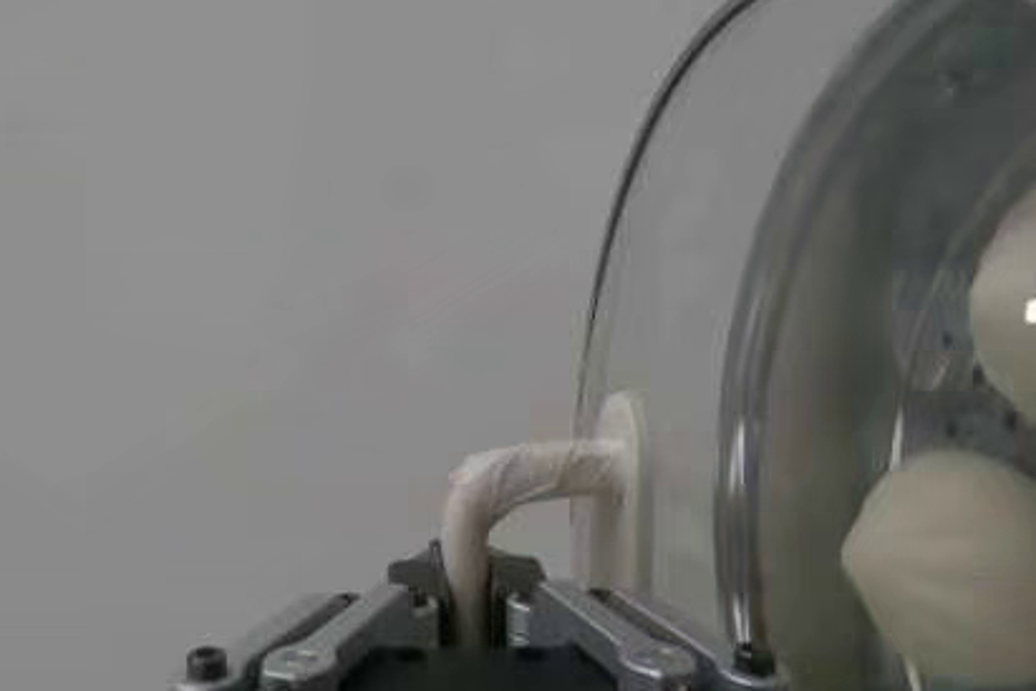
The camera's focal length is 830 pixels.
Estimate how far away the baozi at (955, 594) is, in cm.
25.5
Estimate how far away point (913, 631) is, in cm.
25.0
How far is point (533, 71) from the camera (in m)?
0.544
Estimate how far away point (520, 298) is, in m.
0.539
